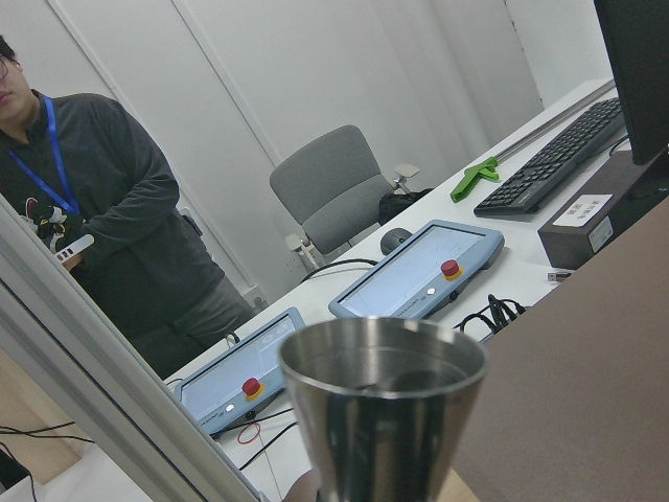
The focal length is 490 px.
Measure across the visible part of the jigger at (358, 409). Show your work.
Actual size ≈ 7.9 cm
Edge pixels: (295, 409), (470, 409)
Size in pixels = 470 − 295 = 175 px
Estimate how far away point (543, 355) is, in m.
0.47
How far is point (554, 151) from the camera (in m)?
1.02
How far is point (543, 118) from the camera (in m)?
1.30
